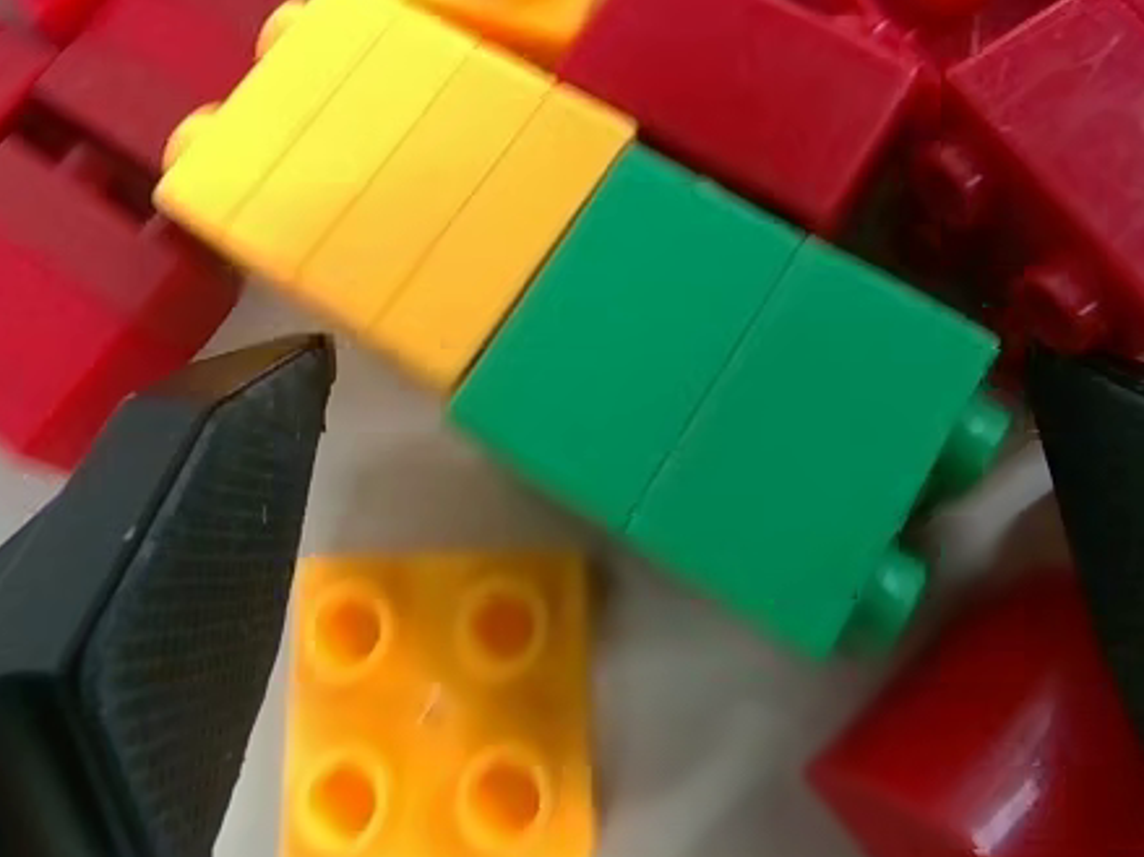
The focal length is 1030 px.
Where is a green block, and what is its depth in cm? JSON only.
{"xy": [725, 389], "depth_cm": 8.9}
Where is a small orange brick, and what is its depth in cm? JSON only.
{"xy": [439, 751], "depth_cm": 9.5}
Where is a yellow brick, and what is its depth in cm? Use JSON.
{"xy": [402, 204], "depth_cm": 9.9}
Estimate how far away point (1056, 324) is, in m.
0.094
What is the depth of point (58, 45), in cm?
12.3
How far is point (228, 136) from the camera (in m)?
0.103
